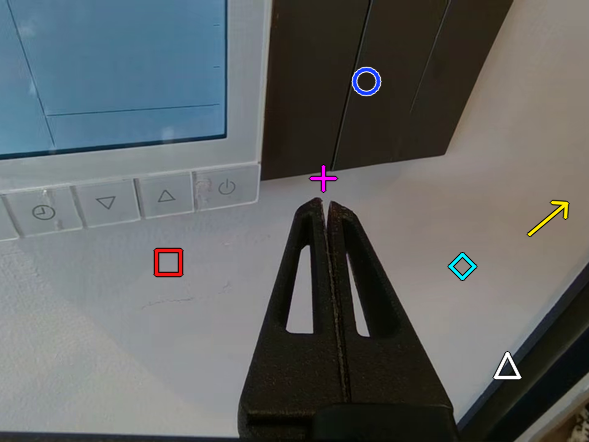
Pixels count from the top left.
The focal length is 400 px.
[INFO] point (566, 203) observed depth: 25.9 centimeters.
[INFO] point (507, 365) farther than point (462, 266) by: 18.2 centimeters.
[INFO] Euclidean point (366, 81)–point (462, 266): 17.2 centimeters.
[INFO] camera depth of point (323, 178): 16.1 centimeters.
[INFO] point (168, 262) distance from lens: 15.9 centimeters.
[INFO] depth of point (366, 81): 12.6 centimeters.
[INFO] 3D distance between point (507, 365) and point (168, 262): 42.7 centimeters.
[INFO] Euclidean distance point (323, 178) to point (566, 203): 19.3 centimeters.
